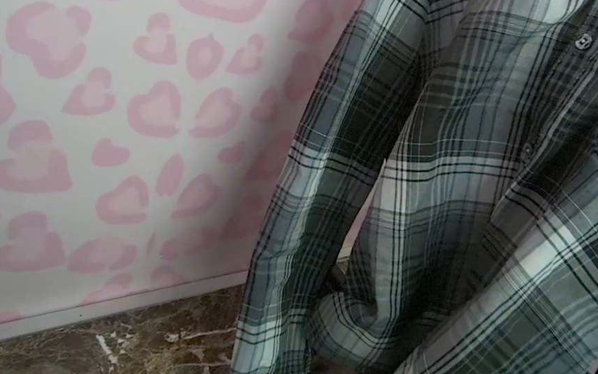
Comparing the plaid long-sleeve shirt @ (590,157) with the point at (273,270), the nearer to the camera is the plaid long-sleeve shirt @ (590,157).
Between the point at (416,52) and the point at (551,219), the nearer to the camera turns out to be the point at (551,219).
In the real scene, the point at (6,309) and the point at (233,146) are separated by 285 mm, point to point.
From the lens, the point at (6,309) is about 539 mm away.
Seen from the camera, of the point at (227,17) and the point at (233,146) the further one is the point at (233,146).
The distance from the camera to the point at (215,80) is 512 mm.
The distance from the point at (551,219) to the plaid long-sleeve shirt @ (590,157) is 49 mm.
